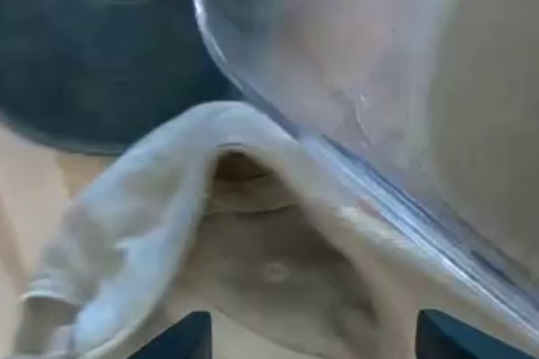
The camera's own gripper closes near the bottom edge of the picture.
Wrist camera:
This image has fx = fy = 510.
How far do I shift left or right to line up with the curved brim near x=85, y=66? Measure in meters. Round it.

The lateral move that lines the hand up with the curved brim near x=85, y=66 is 0.10 meters to the left.

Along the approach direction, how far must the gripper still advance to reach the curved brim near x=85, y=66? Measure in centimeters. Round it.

The along-axis distance from the fingertips to the curved brim near x=85, y=66 works out to 16 centimeters.

